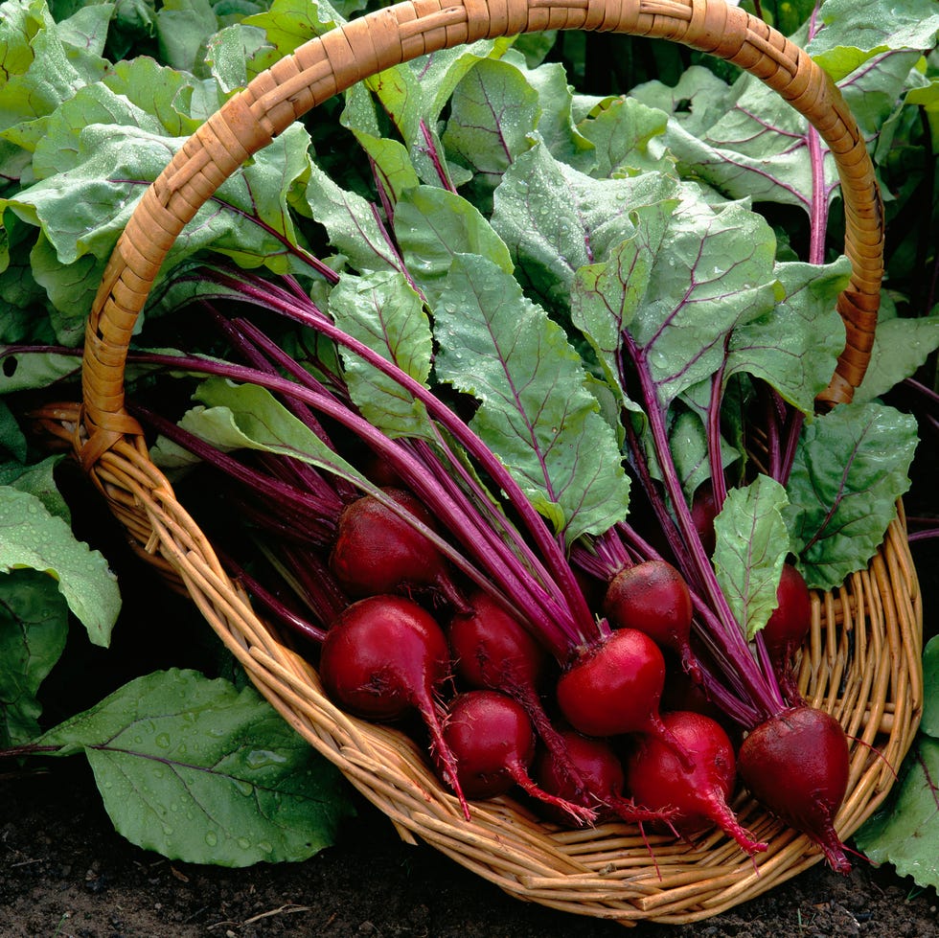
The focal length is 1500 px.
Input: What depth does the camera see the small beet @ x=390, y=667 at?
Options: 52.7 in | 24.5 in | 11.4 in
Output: 24.5 in
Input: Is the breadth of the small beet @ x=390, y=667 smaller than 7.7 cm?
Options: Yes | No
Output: Yes
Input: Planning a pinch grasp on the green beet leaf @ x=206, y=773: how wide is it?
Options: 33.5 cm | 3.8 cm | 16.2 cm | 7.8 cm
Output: 7.8 cm
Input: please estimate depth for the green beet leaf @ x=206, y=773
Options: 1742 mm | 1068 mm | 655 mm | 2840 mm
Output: 655 mm
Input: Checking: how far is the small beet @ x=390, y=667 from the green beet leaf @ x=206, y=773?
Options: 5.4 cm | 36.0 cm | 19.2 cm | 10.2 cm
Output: 10.2 cm
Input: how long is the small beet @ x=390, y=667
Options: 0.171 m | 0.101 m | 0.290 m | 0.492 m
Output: 0.101 m
